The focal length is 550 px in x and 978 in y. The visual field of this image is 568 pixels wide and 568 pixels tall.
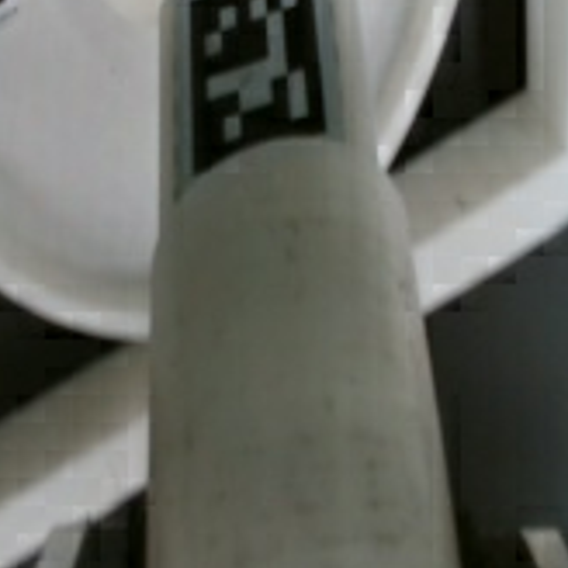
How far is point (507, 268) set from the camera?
0.254 meters

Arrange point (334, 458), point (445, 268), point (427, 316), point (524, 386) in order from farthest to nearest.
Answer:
point (524, 386), point (427, 316), point (445, 268), point (334, 458)

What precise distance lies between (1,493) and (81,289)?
0.062 metres

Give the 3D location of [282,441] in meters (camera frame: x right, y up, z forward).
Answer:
(0.000, -0.011, 0.070)

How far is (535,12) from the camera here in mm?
200

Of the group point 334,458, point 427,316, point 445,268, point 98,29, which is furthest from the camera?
point 427,316

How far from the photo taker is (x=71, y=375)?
0.753 ft

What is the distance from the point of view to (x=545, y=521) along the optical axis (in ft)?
1.104

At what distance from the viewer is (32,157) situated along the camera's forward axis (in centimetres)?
18.7

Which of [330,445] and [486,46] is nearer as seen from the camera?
[330,445]

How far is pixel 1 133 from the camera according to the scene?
18.2cm

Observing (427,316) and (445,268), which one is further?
(427,316)

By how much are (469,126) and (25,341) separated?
184 millimetres

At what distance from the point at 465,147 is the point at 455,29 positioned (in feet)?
0.087

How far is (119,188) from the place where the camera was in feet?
0.655

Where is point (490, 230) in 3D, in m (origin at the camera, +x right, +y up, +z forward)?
(0.076, 0.011, 0.203)

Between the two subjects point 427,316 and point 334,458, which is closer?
point 334,458

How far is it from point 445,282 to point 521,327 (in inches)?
3.33

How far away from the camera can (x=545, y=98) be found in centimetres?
20.7

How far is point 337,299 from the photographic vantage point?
2.99 inches

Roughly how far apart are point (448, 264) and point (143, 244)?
0.115 m

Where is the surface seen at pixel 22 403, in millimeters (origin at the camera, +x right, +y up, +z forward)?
(-110, -28, 229)
